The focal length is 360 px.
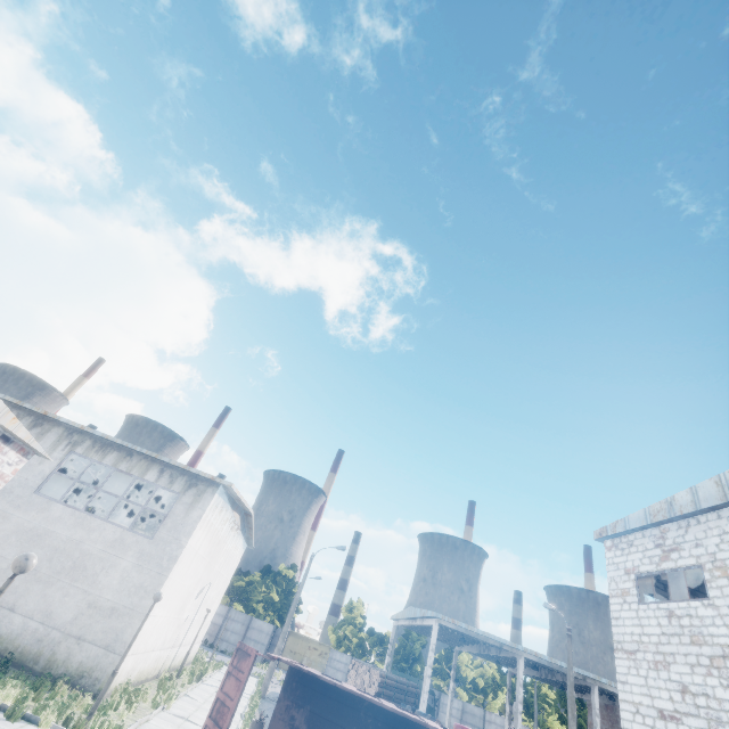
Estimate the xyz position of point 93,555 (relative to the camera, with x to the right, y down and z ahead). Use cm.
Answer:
(-1103, 778, 1486)

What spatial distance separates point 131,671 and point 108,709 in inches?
139

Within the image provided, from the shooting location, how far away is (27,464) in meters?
16.3

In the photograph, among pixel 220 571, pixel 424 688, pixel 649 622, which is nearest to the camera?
pixel 649 622

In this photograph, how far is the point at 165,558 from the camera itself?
1523 cm

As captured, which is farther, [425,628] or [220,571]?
[425,628]

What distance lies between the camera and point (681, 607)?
478 inches

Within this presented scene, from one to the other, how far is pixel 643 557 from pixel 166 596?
768 inches

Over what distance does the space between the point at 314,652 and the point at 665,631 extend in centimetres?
4754

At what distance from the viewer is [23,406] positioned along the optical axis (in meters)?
17.3

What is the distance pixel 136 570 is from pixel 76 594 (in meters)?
2.02

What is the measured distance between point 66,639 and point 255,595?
38.5 m

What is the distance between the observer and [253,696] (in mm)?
21141

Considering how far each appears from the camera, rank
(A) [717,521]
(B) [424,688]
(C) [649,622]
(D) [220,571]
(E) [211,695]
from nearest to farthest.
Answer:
1. (A) [717,521]
2. (C) [649,622]
3. (E) [211,695]
4. (D) [220,571]
5. (B) [424,688]

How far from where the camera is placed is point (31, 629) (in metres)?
13.3

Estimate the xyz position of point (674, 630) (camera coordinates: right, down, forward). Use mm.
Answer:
(10305, 8830, 12102)

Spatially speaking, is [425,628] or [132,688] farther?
[425,628]

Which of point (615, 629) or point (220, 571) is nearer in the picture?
point (615, 629)

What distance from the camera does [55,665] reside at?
42.1 feet

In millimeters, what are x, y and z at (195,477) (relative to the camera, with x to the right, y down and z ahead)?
(-8012, 5369, 17266)

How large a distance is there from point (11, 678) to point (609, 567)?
71.9 feet

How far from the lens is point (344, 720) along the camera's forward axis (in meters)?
9.92

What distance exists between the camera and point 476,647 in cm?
3494
